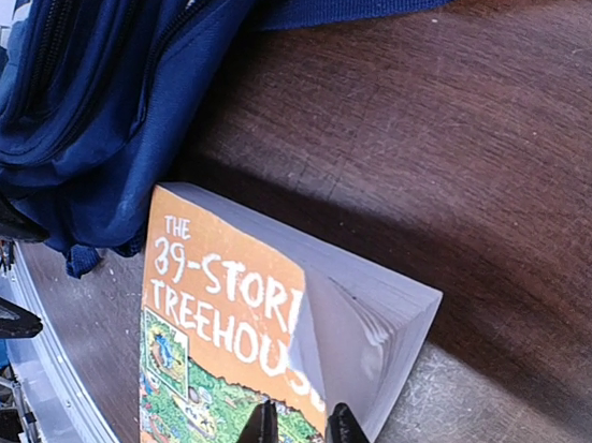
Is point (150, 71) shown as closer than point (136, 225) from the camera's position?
Yes

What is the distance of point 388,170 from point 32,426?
1.005m

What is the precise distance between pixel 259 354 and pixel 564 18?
148 mm

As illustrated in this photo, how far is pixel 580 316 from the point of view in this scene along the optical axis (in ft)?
0.268

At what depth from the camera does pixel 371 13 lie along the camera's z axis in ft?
0.365

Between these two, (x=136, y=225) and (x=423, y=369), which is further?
(x=136, y=225)

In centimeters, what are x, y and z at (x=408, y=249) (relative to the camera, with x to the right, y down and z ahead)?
(3.6, 0.9, 11.4)

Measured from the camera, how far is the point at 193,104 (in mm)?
129

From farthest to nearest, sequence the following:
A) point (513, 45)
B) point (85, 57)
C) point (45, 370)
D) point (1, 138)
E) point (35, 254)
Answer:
1. point (45, 370)
2. point (35, 254)
3. point (1, 138)
4. point (85, 57)
5. point (513, 45)

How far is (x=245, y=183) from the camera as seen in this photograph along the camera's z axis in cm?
15.4

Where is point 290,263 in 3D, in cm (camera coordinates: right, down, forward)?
(-0.2, 1.2, 10.6)

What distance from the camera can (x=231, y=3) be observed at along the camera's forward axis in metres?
0.103

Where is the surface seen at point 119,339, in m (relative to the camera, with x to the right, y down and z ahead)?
(-0.135, 0.090, 0.246)

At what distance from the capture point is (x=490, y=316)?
0.099m

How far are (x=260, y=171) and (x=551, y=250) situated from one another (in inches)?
4.38

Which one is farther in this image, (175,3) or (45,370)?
(45,370)

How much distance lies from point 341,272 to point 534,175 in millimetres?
65

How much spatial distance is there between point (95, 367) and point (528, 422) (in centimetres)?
34.5

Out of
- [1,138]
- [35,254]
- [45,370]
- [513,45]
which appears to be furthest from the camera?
[45,370]

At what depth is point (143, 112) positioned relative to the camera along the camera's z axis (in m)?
0.138

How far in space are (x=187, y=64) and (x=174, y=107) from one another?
0.017 meters

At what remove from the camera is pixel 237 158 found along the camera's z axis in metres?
0.155

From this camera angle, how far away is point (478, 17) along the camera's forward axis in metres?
0.092
